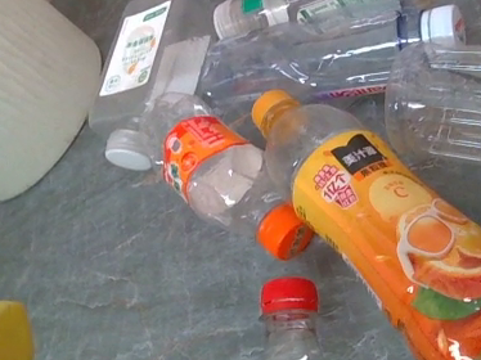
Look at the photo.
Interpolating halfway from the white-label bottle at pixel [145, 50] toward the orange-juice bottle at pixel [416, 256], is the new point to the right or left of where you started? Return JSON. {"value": "right"}
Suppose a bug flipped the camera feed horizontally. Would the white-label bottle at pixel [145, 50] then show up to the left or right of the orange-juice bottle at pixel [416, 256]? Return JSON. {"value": "right"}
